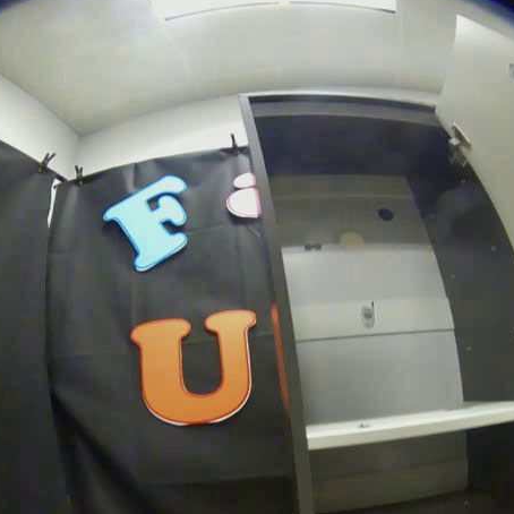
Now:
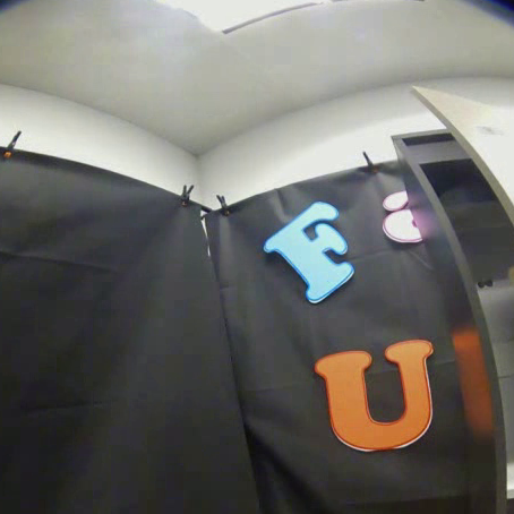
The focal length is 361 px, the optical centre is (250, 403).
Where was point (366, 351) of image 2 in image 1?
[185, 320]
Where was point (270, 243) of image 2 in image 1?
[110, 212]
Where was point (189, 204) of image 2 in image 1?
[45, 171]
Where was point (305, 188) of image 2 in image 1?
[162, 164]
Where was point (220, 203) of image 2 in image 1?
[76, 173]
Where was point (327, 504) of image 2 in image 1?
[137, 481]
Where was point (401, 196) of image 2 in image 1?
[251, 174]
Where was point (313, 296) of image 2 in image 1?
[140, 263]
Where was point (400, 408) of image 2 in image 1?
[216, 379]
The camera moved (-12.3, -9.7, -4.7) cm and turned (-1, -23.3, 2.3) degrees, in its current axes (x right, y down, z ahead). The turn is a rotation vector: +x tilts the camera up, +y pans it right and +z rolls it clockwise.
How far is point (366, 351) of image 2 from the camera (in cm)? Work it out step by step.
Same point in image 1: (185, 320)
Lens distortion: too large to triangulate
Estimated depth ≈ 89.1 cm
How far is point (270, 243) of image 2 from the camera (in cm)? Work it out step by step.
Same point in image 1: (110, 212)
Lens distortion: too large to triangulate
Estimated depth ≈ 103.0 cm
